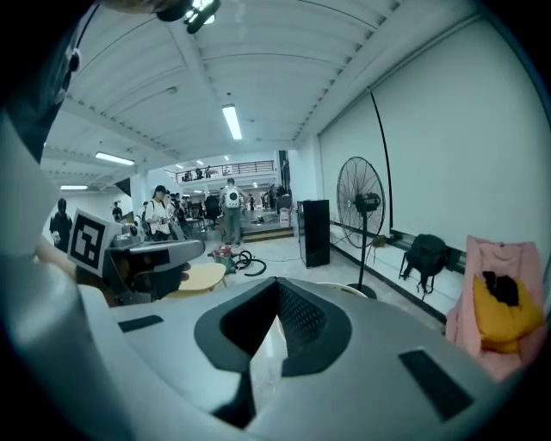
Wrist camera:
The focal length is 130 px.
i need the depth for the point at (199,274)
1.19 m
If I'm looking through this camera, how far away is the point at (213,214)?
4.39 m
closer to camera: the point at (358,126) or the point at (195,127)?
the point at (358,126)
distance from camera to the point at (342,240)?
2.28 m
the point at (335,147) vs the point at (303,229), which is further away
the point at (335,147)
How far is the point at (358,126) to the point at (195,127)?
3.31 m
